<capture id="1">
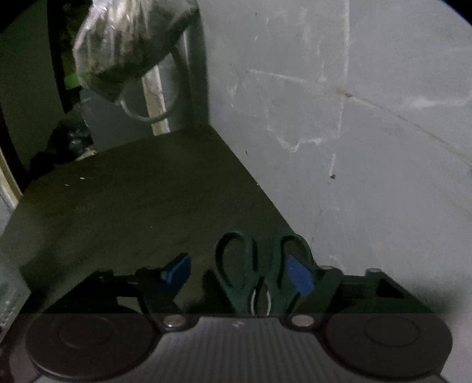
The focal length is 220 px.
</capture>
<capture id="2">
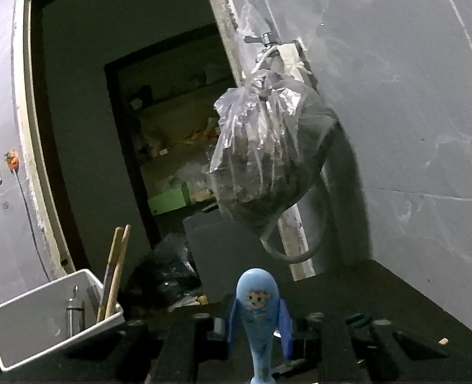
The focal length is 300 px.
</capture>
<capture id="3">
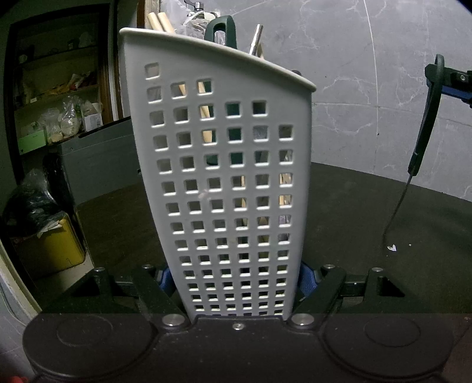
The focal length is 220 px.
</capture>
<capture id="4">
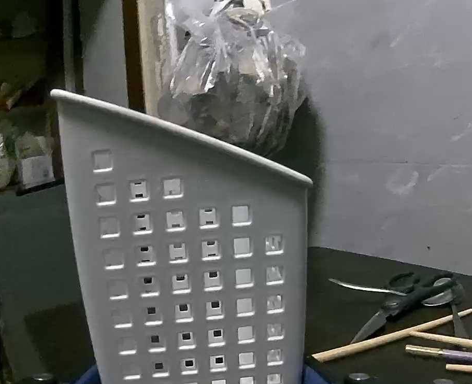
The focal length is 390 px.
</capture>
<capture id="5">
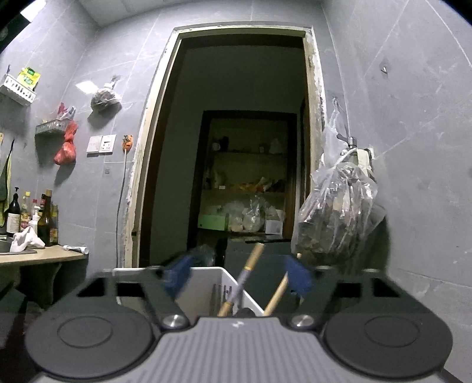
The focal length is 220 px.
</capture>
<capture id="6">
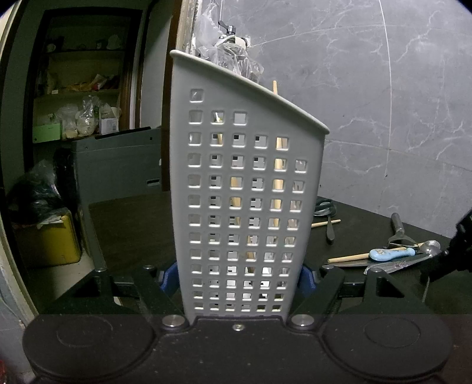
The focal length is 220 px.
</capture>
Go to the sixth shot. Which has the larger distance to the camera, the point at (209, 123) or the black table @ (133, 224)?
The black table @ (133, 224)
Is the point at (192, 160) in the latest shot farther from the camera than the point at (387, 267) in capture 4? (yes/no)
No
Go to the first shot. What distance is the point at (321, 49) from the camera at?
105 mm
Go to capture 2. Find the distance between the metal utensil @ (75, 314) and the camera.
236 mm
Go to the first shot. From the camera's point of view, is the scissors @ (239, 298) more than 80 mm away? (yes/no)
Yes
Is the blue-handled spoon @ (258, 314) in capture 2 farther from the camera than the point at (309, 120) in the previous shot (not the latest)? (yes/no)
No
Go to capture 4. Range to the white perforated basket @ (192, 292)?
99 mm
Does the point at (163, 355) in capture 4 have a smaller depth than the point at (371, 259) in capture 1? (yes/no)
Yes
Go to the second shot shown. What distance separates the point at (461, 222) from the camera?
229 mm
